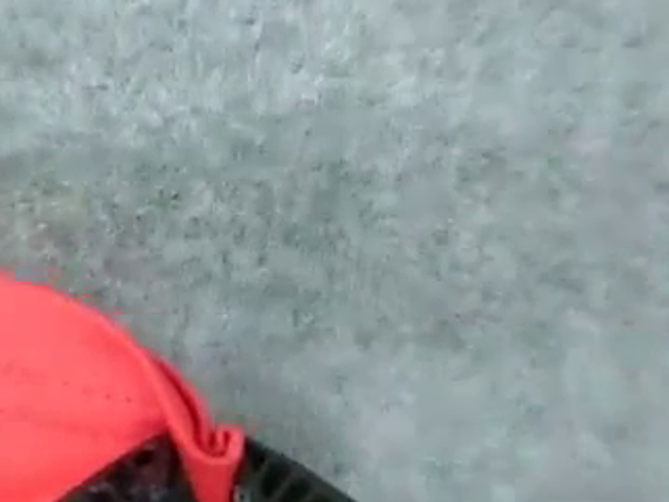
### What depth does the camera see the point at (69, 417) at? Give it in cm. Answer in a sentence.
In camera coordinates, the point at (69, 417) has a depth of 14.6 centimetres.

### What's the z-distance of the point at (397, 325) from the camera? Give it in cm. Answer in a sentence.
Measured from the camera, the point at (397, 325) is 18.8 centimetres away.

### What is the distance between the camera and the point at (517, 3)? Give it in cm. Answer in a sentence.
The distance from the camera to the point at (517, 3) is 18.8 centimetres.

